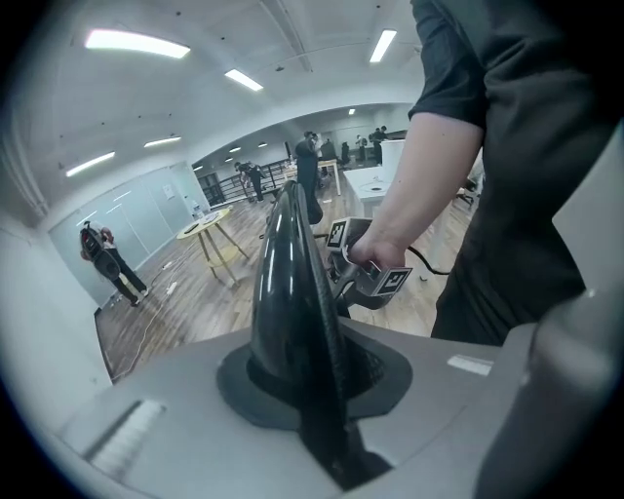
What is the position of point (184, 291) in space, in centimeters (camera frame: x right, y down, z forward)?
(-162.1, 60.0, 150.7)

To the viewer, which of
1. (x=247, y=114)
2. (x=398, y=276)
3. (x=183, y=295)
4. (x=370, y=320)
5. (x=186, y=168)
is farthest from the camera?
(x=186, y=168)

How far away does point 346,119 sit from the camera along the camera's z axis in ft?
12.021

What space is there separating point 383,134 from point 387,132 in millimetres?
172

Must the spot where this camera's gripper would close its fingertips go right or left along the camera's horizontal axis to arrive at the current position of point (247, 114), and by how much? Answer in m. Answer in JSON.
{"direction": "left", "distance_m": 1.834}

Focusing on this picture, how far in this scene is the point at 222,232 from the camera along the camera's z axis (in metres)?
1.486

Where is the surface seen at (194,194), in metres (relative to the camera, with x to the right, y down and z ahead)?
(-4.432, -1.949, 4.595)

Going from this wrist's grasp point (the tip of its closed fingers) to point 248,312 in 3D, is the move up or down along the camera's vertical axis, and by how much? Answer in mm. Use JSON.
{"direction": "down", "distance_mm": 522}

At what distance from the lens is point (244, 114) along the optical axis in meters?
3.191

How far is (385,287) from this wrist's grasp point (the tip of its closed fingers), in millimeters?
131

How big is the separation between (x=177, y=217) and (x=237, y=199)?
219.9cm

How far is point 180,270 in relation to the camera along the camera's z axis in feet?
6.482

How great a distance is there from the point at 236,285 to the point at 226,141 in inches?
187.91

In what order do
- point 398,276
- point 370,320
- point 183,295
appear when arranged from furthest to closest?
point 183,295
point 370,320
point 398,276

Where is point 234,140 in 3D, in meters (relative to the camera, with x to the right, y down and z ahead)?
(-2.389, -3.284, 3.736)

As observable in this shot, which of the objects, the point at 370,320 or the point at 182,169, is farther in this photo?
the point at 182,169

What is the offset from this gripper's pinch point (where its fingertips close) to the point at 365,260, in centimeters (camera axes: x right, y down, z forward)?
(7.7, -2.9, 11.3)

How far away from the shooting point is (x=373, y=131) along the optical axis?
3.845 meters

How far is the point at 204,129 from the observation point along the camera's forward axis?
3.322 m

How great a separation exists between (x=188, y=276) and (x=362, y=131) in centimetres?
577.4

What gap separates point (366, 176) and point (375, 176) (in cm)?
9.8

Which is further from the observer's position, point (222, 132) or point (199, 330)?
point (222, 132)

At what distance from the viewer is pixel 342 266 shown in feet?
0.783

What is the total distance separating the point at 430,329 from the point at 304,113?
194.09 inches

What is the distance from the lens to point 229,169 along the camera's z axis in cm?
457.7

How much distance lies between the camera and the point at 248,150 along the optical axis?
165.86 inches
